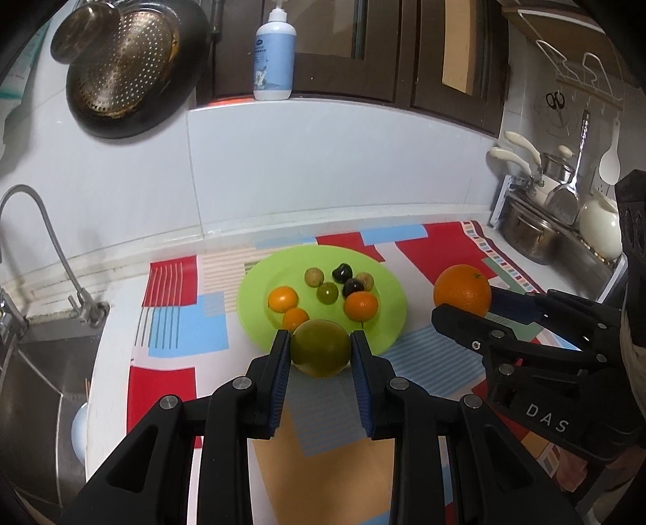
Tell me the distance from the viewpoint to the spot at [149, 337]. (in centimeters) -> 25.0 cm
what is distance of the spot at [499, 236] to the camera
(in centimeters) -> 55.7 cm
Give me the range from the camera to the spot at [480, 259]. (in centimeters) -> 44.9 cm
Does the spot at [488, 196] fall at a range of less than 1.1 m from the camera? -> yes
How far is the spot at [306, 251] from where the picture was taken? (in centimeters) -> 39.6 cm
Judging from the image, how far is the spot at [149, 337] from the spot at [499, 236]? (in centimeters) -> 80.2 cm
